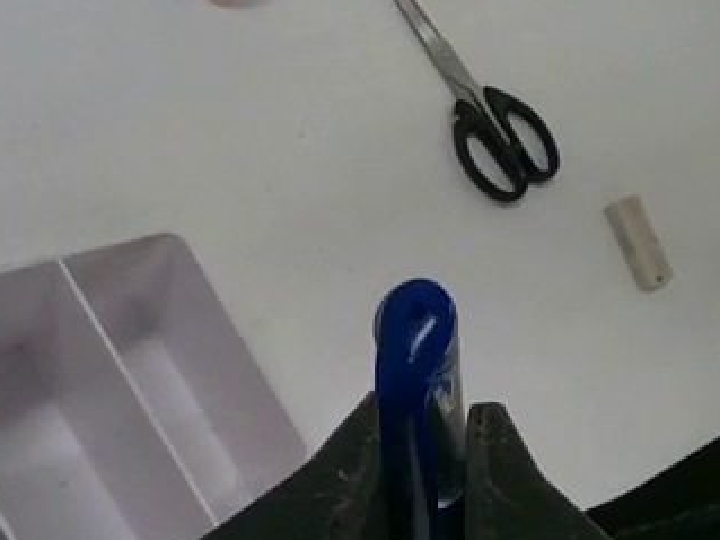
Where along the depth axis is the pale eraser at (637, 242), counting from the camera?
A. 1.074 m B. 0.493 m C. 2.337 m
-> B.
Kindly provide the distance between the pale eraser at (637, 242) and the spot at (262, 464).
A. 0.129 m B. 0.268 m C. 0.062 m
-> B.
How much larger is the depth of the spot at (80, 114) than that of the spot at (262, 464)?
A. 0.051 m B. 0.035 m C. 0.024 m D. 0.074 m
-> A.
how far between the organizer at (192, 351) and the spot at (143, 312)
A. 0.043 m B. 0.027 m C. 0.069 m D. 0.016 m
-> B.
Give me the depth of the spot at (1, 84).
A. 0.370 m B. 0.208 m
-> A.
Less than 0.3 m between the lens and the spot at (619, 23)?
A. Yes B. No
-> B.
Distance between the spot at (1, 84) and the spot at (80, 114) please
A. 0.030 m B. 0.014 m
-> A.
